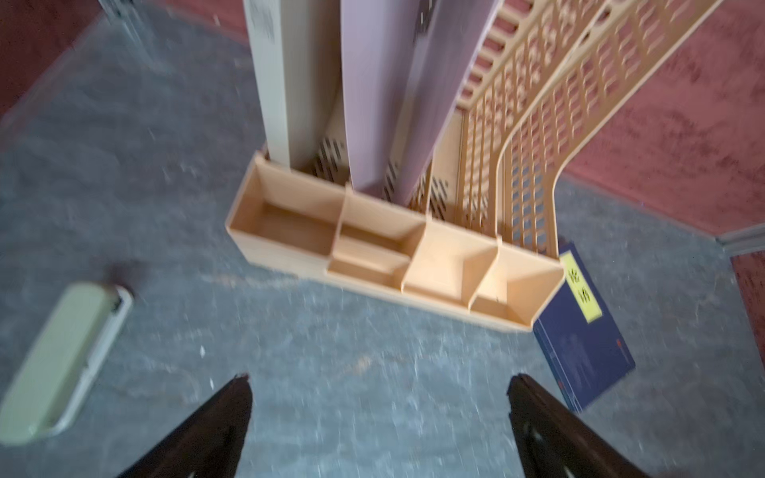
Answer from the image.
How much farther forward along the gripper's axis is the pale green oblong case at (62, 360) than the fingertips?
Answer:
The fingertips would come level with the pale green oblong case at (62, 360) after a forward move of 7.5 cm.
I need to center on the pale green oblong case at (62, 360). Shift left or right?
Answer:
With the gripper as reference, the pale green oblong case at (62, 360) sits to the left.
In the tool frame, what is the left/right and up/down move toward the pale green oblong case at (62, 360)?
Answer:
The sideways and vertical offset from the gripper's axis to the pale green oblong case at (62, 360) is 23.3 cm to the left and 7.6 cm down.
